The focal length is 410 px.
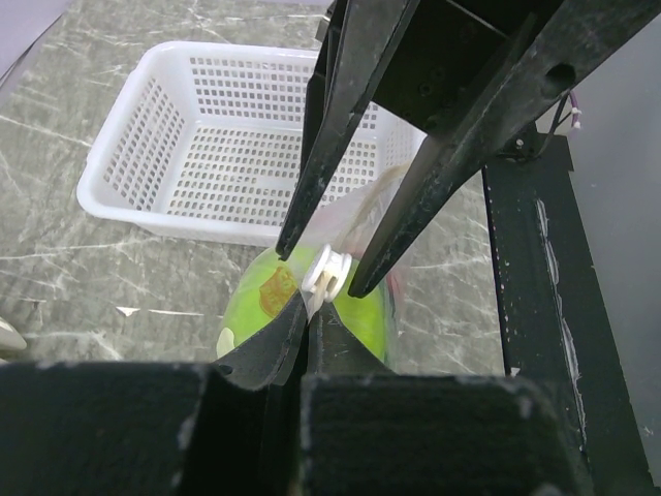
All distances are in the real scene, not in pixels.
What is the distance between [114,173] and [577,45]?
0.446 m

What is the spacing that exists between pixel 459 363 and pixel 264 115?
40.1 centimetres

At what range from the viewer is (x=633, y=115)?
1.980ft

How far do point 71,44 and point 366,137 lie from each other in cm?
51.9

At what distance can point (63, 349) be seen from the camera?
42.7 centimetres

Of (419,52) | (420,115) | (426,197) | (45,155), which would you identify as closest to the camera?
(426,197)

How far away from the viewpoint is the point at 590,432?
0.395 meters

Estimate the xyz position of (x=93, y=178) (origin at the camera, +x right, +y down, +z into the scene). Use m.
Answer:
(-0.238, -0.073, 0.404)

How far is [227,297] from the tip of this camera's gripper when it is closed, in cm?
33.1

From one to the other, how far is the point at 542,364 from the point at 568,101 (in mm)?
411

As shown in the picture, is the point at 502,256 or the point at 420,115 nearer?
the point at 420,115

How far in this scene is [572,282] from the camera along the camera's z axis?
0.471 meters

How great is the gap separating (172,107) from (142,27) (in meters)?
0.274

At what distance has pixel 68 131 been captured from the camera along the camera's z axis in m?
0.572

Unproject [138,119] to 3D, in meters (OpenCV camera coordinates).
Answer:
(-0.223, -0.154, 0.471)

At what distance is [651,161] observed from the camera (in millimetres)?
562

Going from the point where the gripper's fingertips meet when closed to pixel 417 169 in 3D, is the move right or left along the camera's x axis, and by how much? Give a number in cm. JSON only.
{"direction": "right", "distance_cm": 3.4}

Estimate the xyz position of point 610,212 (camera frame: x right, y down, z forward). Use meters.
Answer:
(0.367, -0.050, 0.521)

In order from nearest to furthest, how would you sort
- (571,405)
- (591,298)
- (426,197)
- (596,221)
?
(426,197) → (571,405) → (591,298) → (596,221)

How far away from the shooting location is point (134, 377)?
0.033 metres

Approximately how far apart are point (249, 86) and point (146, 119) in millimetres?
137

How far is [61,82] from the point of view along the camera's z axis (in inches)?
24.36

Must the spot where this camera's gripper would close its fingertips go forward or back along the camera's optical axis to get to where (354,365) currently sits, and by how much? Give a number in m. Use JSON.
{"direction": "back", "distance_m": 0.068}

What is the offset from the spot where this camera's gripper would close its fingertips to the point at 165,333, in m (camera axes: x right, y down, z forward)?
(-0.172, 0.072, 0.289)

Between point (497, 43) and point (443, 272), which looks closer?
point (497, 43)

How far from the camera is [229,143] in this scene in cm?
55.9
